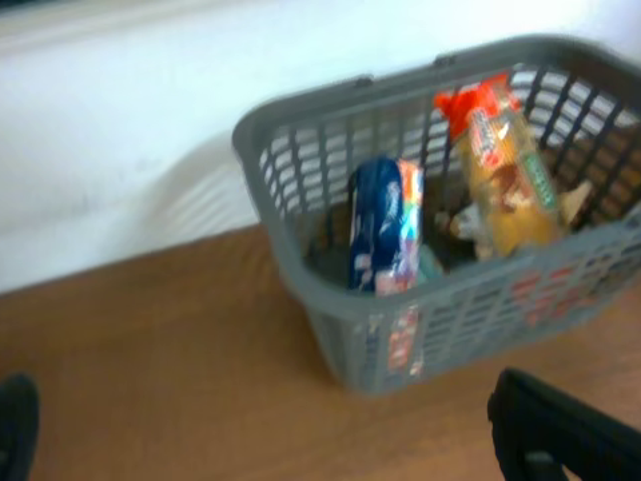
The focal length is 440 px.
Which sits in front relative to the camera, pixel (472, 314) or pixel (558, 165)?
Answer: pixel (472, 314)
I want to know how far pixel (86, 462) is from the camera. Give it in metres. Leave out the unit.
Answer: 0.501
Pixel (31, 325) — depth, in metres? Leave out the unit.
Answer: 0.637
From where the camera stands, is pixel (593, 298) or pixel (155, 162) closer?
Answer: pixel (593, 298)
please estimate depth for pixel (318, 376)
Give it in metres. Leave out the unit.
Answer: 0.568
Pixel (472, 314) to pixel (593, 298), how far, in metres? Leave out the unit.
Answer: 0.185
